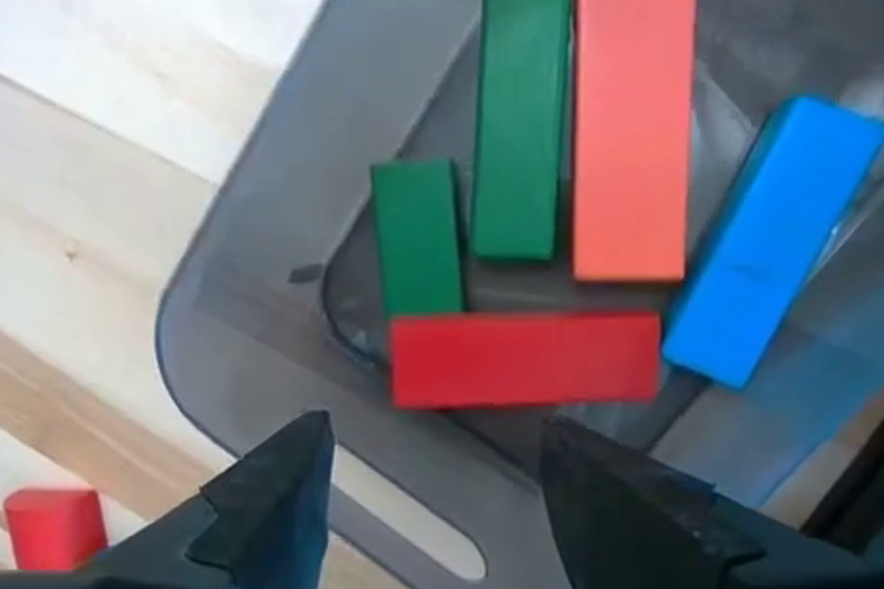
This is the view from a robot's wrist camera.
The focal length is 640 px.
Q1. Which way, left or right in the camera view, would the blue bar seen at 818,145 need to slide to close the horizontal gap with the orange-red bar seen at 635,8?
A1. left

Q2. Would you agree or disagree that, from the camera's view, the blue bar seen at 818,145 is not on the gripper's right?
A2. disagree

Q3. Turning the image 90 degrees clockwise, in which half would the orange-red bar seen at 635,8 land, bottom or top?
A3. bottom

